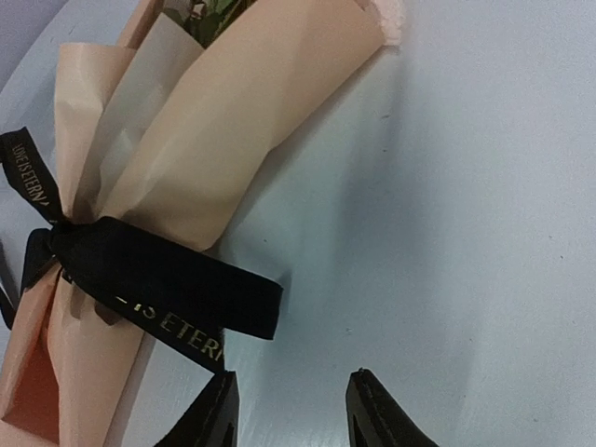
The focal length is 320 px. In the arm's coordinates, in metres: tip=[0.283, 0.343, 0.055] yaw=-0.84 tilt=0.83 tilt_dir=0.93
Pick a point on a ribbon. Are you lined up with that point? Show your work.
Ribbon: pixel (177, 292)
Where the gripper would land, going straight down: (322, 366)
Gap right in the picture ≈ -0.049 m
Gap up in the picture ≈ 0.032 m
Picture right, in the arm's axes = (cos(yaw), sin(yaw)) = (cos(-0.84), sin(-0.84)) = (0.667, -0.745)
Picture up, in the arm's axes = (-sin(yaw), cos(yaw)) = (0.745, 0.667)
Move = gap right × picture right + gap up × picture up = -0.049 × (0.667, -0.745) + 0.032 × (0.745, 0.667) = (-0.009, 0.058) m
Goal = tip + move = (0.283, 0.343) + (-0.009, 0.058) = (0.274, 0.401) m
Length of the move = √((-0.009)² + 0.058²) = 0.059 m
Lined up (within 0.02 m)? 0.059 ≥ 0.02, so no
